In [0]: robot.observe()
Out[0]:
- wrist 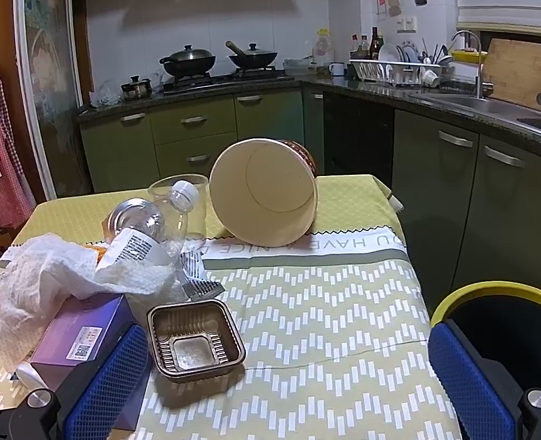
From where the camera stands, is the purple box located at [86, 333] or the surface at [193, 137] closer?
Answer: The purple box located at [86, 333]
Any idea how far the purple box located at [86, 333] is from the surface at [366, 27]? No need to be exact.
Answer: 2.2 m
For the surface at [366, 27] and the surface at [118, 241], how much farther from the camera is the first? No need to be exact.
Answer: 1.6 m
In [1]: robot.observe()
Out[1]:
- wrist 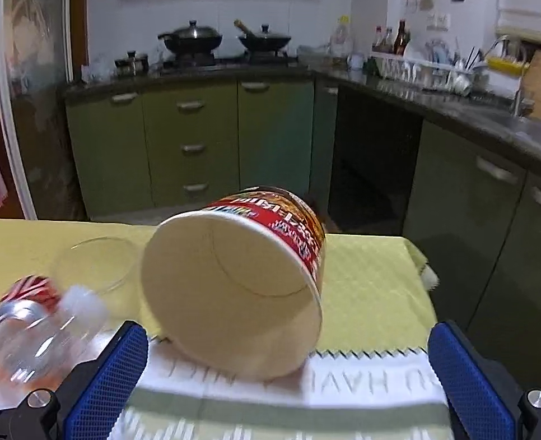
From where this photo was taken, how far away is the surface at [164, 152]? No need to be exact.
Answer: 1.7 m
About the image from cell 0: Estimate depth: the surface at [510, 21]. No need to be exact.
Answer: 1.0 m
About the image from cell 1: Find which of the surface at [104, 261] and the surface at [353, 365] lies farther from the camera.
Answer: The surface at [104, 261]
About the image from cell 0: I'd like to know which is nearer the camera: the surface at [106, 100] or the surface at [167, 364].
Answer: The surface at [167, 364]
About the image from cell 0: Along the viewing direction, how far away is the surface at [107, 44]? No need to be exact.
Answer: 1.9 m
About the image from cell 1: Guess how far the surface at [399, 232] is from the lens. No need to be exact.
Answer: 1.1 m
